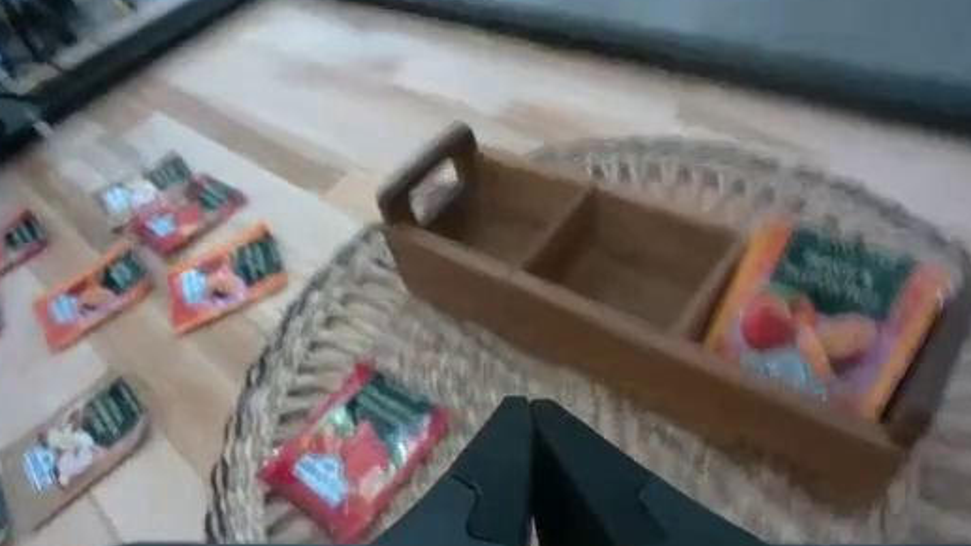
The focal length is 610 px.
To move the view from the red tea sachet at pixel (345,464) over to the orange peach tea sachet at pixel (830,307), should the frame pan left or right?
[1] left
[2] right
[2] right
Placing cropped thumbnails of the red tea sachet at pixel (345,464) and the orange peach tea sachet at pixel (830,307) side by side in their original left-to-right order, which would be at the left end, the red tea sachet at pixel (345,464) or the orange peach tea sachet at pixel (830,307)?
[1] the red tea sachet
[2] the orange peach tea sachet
[1] the red tea sachet
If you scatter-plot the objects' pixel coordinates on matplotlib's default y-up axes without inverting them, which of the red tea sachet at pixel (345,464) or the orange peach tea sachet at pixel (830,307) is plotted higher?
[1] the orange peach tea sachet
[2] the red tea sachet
[2] the red tea sachet
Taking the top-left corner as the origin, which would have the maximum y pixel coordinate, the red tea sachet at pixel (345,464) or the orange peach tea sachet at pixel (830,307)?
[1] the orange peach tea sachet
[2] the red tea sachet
[2] the red tea sachet
